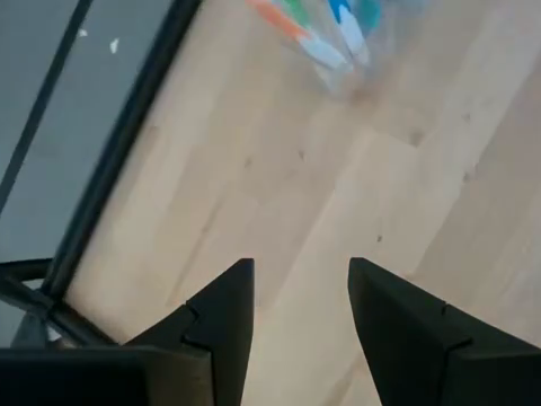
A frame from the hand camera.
[request] Which of these is closer to the viewer: the point at (265, 73) or the point at (500, 156)?
A) the point at (265, 73)
B) the point at (500, 156)
[reply] B
[request] Using depth, how far is the point at (500, 156) from the point at (265, 73)?
A) 21.2 centimetres
B) 34.4 centimetres
[reply] A
[request] Can you tell how far the point at (179, 44) is from the camera?
A) 36.8 centimetres
B) 69.2 centimetres
[reply] A
[request] How far back from the lens is the point at (265, 312)?
A) 33.2 centimetres
B) 59.3 centimetres
C) 105.8 centimetres
[reply] A
